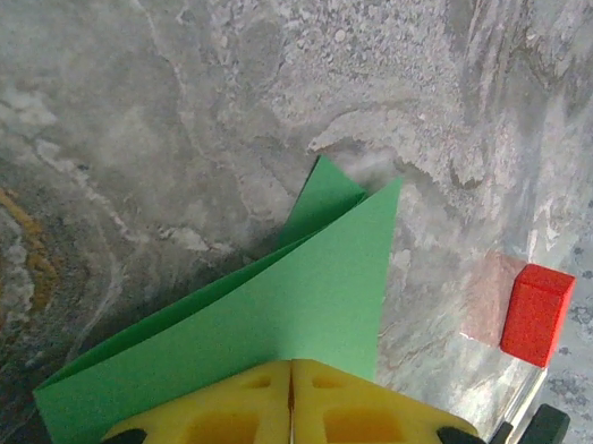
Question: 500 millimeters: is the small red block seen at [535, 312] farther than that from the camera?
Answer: no

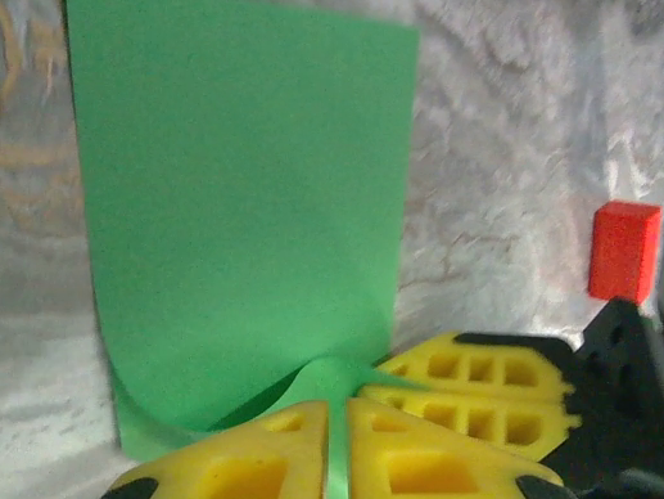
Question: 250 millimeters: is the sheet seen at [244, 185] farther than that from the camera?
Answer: no

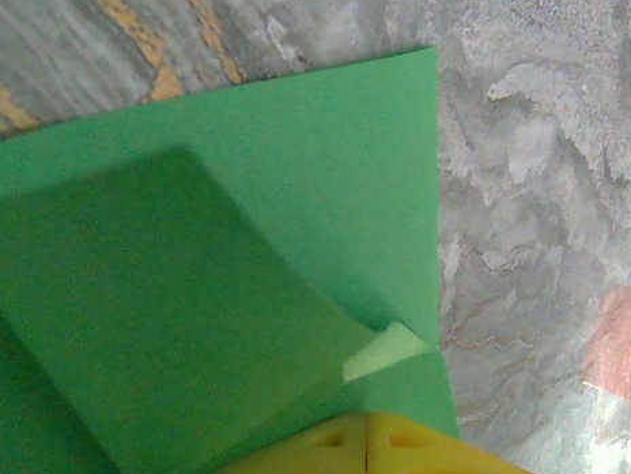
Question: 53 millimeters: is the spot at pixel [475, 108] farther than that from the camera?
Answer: yes

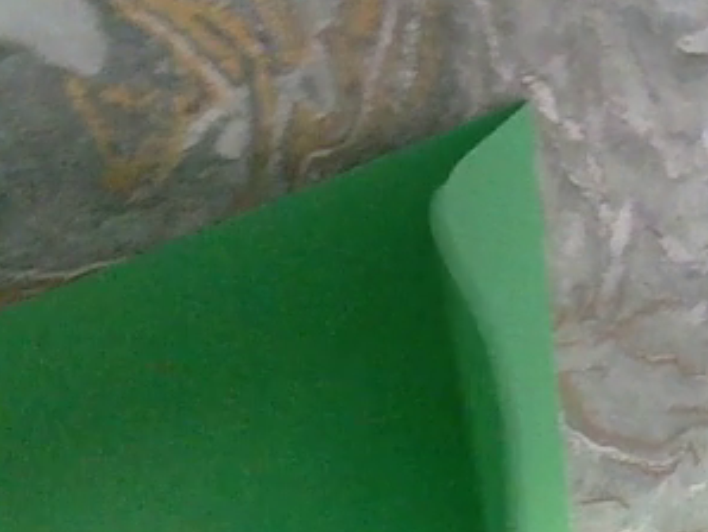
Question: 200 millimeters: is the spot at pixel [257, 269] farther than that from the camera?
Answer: no

